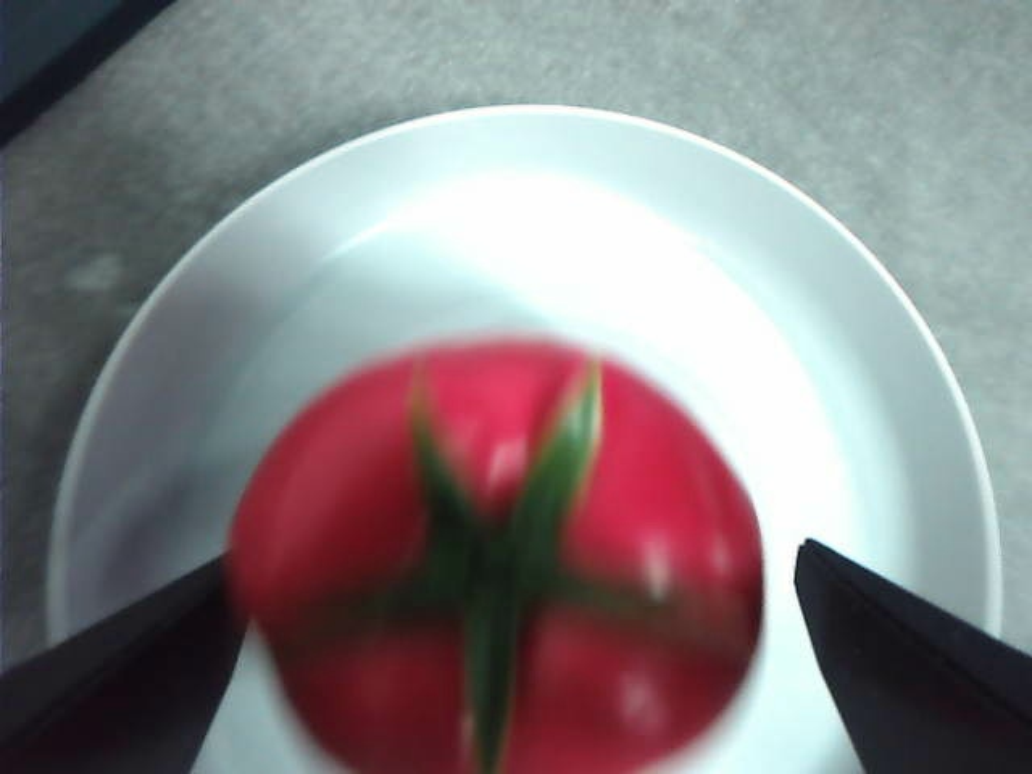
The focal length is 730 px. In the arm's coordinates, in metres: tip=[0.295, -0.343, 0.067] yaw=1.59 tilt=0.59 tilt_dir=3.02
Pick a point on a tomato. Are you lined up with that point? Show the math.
Tomato: pixel (502, 566)
Where the gripper would land: (533, 563)
Offset right in the image ≈ -0.007 m
Offset up in the image ≈ 0.000 m
Image right, in the arm's axes = (cos(yaw), sin(yaw)) = (cos(1.59), sin(1.59)) = (-0.019, 1.000)
Image up, in the arm's axes = (-sin(yaw), cos(yaw)) = (-1.000, -0.019)
Move = offset right × image right + offset up × image up = -0.007 × (-0.019, 1.000) + 0.000 × (-1.000, -0.019) = (0.000, -0.007) m
Target = tip + move = (0.295, -0.343) + (0.000, -0.007) = (0.295, -0.350) m
Length of the move = √(0.000² + (-0.007)²) = 0.007 m
Lined up (within 0.02 m)? 0.007 < 0.02, so yes
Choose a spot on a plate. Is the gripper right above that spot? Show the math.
Plate: pixel (678, 210)
Where the gripper would land: (533, 563)
Offset right in the image ≈ 0.036 m
Offset up in the image ≈ 0.078 m
Image right, in the arm's axes = (cos(yaw), sin(yaw)) = (cos(1.59), sin(1.59)) = (-0.019, 1.000)
Image up, in the arm's axes = (-sin(yaw), cos(yaw)) = (-1.000, -0.019)
Move = offset right × image right + offset up × image up = 0.036 × (-0.019, 1.000) + 0.078 × (-1.000, -0.019) = (-0.079, 0.035) m
Target = tip + move = (0.295, -0.343) + (-0.079, 0.035) = (0.216, -0.308) m
Length of the move = √((-0.079)² + 0.035²) = 0.086 m
Lined up (within 0.02 m)? 0.086 ≥ 0.02, so no
